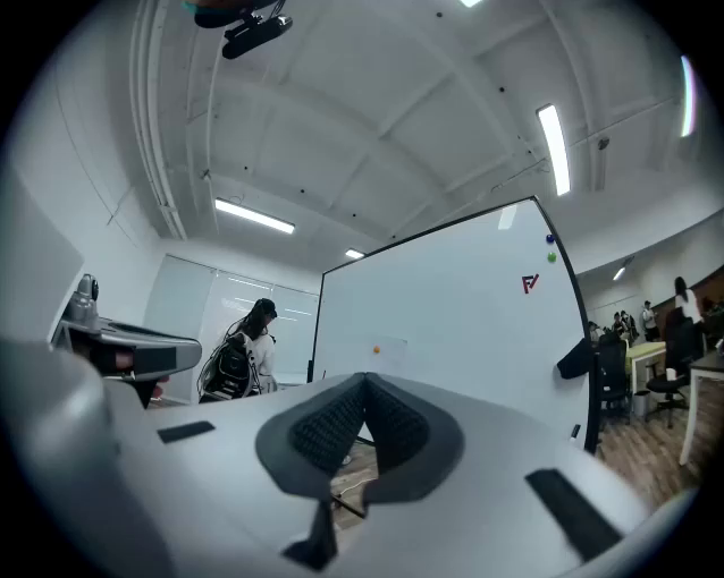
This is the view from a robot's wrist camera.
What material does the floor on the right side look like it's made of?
Wood

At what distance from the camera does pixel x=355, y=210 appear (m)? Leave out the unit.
3.47

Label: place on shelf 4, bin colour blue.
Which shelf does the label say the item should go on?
The label says it should go on shelf 4.

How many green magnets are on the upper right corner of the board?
One green magnet

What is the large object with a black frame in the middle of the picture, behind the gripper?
A whiteboard

